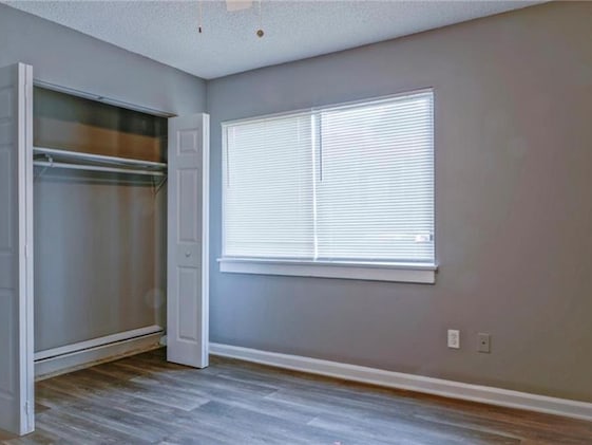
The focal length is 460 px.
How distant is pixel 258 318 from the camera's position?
13.2ft

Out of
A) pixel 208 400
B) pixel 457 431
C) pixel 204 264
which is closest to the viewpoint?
pixel 457 431

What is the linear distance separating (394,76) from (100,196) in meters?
2.68

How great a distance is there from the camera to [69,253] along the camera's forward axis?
3.85 m

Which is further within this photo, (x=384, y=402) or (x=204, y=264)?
(x=204, y=264)

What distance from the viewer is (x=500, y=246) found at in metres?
3.02

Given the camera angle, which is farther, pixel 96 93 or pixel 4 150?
pixel 96 93

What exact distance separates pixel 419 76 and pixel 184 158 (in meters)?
2.01

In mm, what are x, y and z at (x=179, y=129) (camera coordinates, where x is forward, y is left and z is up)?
(3959, 999, 799)

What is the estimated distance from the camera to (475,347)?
10.2 ft

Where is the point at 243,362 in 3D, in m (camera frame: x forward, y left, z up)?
(3.99, 0.46, -1.21)

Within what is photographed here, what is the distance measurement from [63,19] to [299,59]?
1.74 meters

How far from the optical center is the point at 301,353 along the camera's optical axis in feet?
12.4

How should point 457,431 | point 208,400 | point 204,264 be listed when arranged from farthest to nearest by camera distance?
point 204,264 > point 208,400 > point 457,431

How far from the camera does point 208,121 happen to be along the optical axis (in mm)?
3861

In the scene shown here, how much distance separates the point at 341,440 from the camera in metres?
2.53

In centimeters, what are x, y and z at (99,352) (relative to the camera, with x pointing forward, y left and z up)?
(398, 170, -112)

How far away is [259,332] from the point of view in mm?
4015

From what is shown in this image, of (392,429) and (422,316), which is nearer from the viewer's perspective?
(392,429)

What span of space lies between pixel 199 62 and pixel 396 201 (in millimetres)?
2024

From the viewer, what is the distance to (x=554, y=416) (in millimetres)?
2798

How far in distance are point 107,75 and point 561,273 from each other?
343 cm

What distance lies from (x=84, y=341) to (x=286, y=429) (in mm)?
2123
